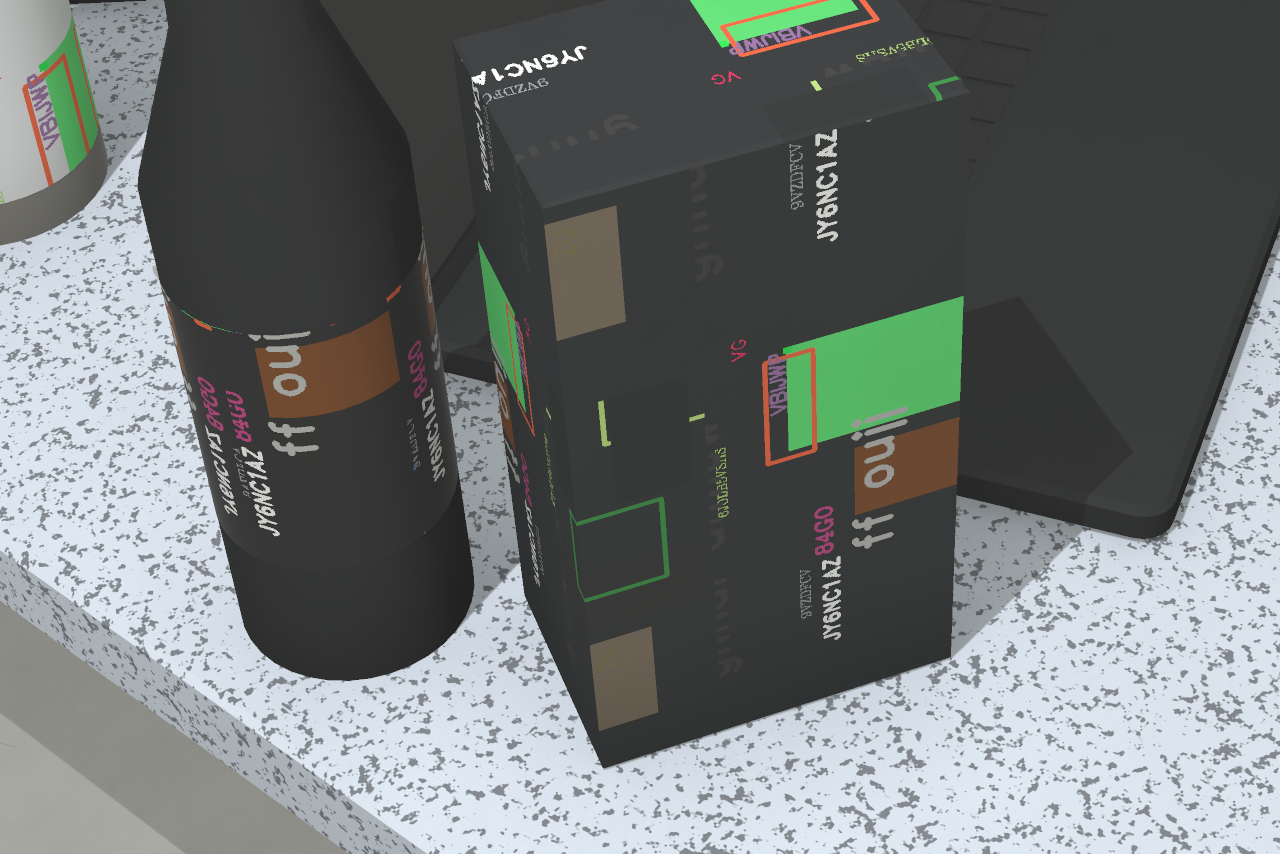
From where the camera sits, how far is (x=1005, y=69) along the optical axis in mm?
795

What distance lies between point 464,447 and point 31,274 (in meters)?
0.154

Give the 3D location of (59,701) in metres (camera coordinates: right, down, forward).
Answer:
(-0.360, 0.170, 1.636)

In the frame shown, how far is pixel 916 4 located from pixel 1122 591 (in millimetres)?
241

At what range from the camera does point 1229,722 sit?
2.054 ft

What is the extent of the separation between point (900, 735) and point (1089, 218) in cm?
18.7

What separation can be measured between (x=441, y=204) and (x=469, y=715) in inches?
6.33

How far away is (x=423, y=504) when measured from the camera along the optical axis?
2.051 ft

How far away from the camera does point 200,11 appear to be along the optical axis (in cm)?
53.2

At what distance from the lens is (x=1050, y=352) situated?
0.705 metres

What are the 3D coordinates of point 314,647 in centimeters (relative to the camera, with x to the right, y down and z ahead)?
(-8.0, 5.4, 64.4)

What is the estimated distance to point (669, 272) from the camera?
0.530 metres

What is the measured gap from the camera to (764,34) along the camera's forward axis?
0.543m

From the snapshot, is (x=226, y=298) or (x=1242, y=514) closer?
(x=226, y=298)

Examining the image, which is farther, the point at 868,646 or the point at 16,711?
the point at 16,711

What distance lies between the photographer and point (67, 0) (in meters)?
0.767

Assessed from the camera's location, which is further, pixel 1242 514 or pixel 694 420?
pixel 1242 514
